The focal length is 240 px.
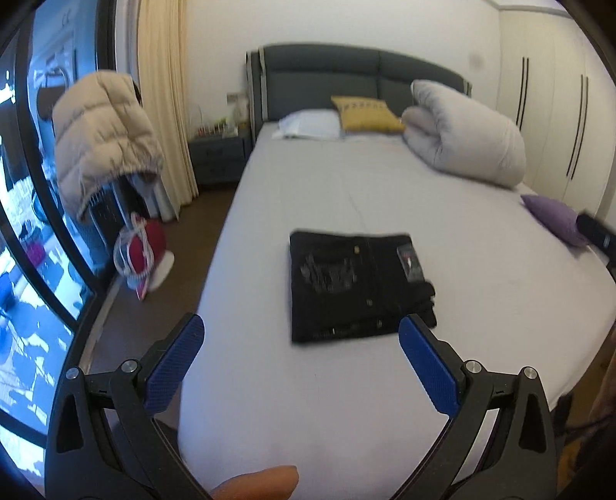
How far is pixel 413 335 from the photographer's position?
0.099 m

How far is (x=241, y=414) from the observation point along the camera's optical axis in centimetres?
28.4

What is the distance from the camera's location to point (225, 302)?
17.57 inches

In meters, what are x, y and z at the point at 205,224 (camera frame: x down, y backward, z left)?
(-0.213, -1.665, 0.733)

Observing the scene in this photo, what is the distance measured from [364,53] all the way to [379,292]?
1.674m

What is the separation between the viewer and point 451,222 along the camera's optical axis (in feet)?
2.198

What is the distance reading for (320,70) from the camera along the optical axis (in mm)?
1258

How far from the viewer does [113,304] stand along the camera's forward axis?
1.137m

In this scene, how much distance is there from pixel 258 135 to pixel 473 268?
1508 mm

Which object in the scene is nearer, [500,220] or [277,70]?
[500,220]

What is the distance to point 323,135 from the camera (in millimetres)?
1235

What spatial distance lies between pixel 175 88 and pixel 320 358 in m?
1.797

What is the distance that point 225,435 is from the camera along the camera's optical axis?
254mm

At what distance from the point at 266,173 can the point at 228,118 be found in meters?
0.979

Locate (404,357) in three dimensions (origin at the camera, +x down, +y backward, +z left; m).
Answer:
(0.177, -0.350, -0.171)

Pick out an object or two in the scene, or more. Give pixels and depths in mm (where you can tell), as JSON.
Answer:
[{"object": "rolled white duvet", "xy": [466, 134], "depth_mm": 773}, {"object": "purple cushion", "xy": [554, 217]}, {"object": "yellow cushion", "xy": [366, 114], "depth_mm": 1165}, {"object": "beige puffer jacket", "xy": [102, 134]}, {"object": "white pillow", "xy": [308, 123], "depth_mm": 1253}, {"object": "grey bed", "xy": [481, 292], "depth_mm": 449}]

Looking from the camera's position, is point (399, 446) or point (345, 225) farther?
point (345, 225)

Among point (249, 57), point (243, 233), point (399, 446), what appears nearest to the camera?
point (399, 446)
